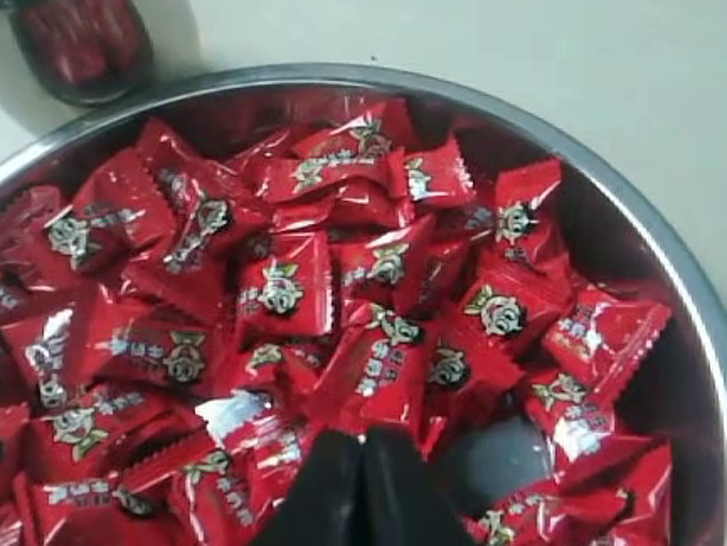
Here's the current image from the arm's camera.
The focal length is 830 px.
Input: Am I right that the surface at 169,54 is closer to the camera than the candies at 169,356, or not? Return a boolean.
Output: false
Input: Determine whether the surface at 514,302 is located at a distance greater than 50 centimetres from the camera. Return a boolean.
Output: false
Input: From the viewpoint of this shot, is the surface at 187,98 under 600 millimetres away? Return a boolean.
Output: true
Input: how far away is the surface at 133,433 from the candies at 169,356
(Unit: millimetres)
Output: Straight line: 23 millimetres.
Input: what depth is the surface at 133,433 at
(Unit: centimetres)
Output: The depth is 22.3 centimetres.
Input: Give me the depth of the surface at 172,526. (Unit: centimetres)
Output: Roughly 20.9 centimetres from the viewpoint.
